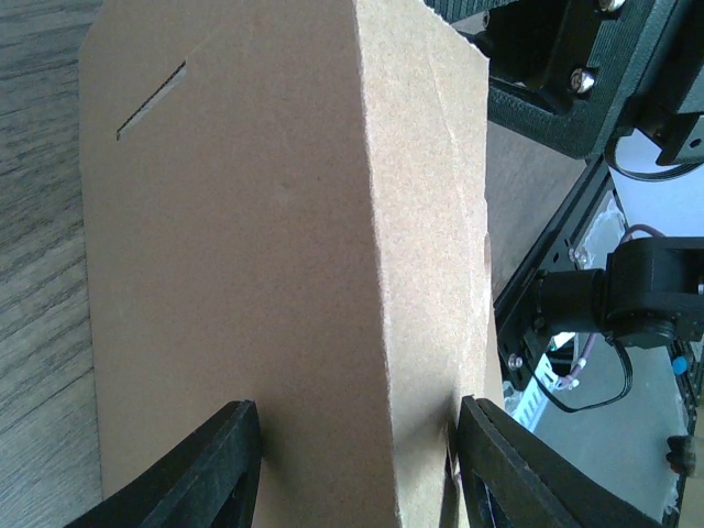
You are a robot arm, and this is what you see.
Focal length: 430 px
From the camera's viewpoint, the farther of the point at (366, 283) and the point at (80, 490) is the point at (80, 490).
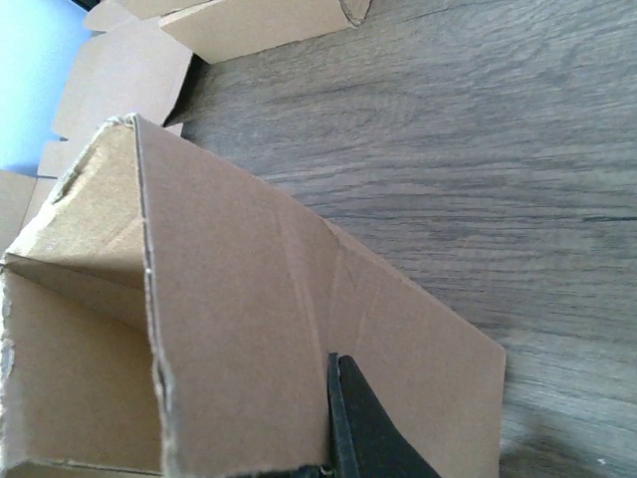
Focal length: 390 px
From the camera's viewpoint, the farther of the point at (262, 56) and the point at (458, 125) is the point at (262, 56).
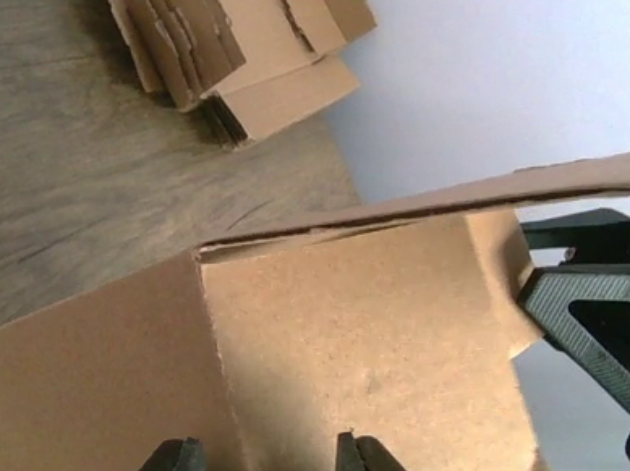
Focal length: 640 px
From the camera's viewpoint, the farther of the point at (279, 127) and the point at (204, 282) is the point at (279, 127).
